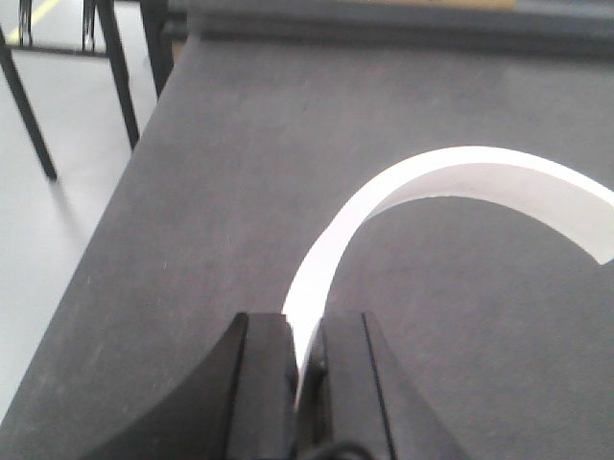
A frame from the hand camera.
Query: Of pixel (229, 86) and pixel (319, 355), which one is farther from the camera?
Options: pixel (229, 86) | pixel (319, 355)
Result: pixel (229, 86)
Query: What is the distance between pixel (305, 444) and pixel (469, 126), measured point to point?
Options: 23.6 centimetres | 47.2 centimetres | 33.4 centimetres | 66.9 centimetres
Result: 66.9 centimetres
Query: what is distance between pixel (186, 266) and pixel (26, 152)
Options: 83.4 centimetres | 166.2 centimetres
Result: 166.2 centimetres
Query: Pixel (26, 152) — depth?
Options: 88.1 centimetres | 184.5 centimetres
Result: 184.5 centimetres
Query: Check whether pixel (186, 266) lies at a greater depth than pixel (305, 444).
Options: No | Yes
Result: Yes
Query: How far into the scene is pixel (468, 151), counting from the camera?
Options: 16.5 centimetres | 35.8 centimetres | 7.6 centimetres | 77.5 centimetres
Result: 16.5 centimetres
